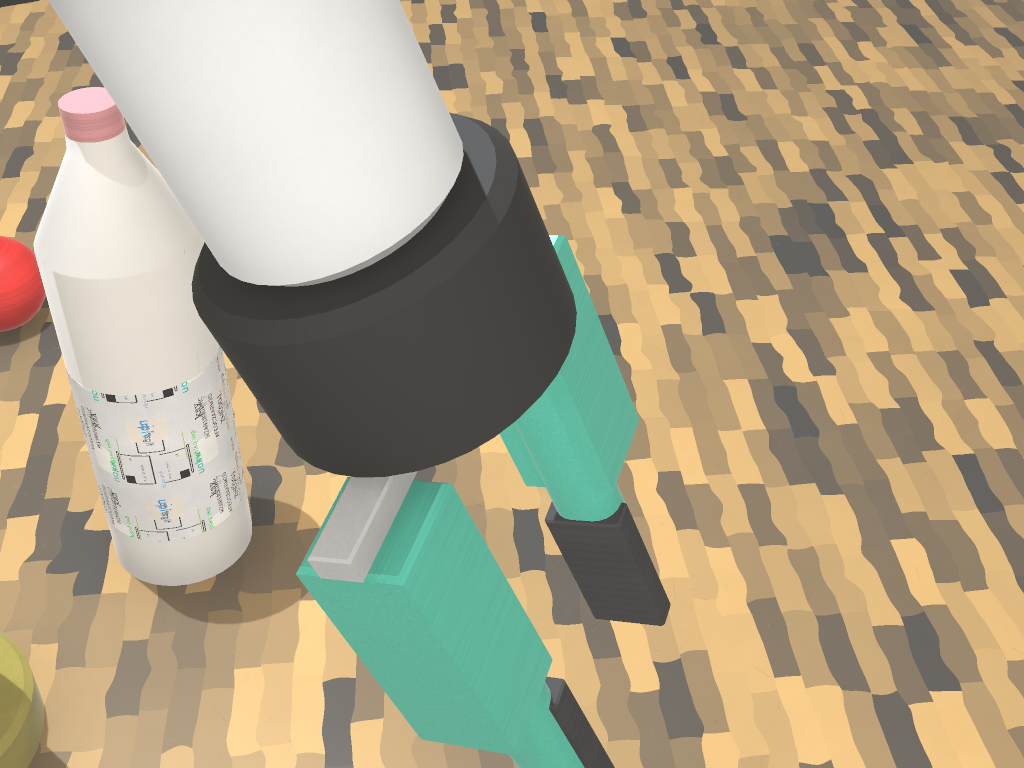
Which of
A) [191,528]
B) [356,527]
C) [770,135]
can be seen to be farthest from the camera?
[770,135]

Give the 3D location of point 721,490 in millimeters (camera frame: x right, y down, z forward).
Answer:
(144, 73, 863)

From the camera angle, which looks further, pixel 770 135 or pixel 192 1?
pixel 770 135

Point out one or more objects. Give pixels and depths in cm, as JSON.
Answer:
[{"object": "bottle", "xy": [141, 353], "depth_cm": 67.8}]

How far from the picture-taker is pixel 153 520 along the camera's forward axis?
754mm

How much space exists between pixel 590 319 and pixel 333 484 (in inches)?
24.52

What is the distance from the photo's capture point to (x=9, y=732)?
26.14 inches

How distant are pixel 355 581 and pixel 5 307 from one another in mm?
846

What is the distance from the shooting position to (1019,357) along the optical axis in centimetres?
98.4

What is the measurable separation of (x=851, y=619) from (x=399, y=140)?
0.661 metres

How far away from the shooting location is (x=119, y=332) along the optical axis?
0.667 m

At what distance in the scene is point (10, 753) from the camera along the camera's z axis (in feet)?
2.176

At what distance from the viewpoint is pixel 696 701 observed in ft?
2.377

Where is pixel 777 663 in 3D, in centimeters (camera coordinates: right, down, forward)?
(15.8, 16.7, 74.7)

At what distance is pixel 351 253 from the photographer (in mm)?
183

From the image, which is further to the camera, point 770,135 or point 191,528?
point 770,135

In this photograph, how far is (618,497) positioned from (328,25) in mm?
148

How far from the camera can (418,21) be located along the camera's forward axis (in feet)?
4.878
